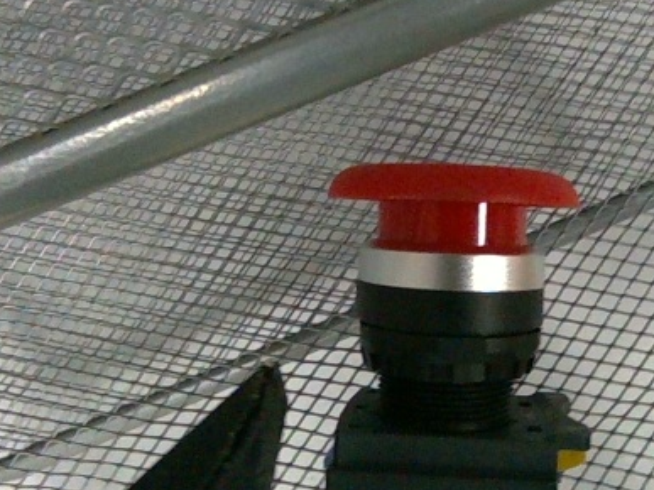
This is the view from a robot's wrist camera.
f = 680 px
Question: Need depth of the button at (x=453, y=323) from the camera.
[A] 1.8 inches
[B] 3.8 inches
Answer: B

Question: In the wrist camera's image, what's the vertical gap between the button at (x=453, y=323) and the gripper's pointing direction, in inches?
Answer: 0.4 inches up.

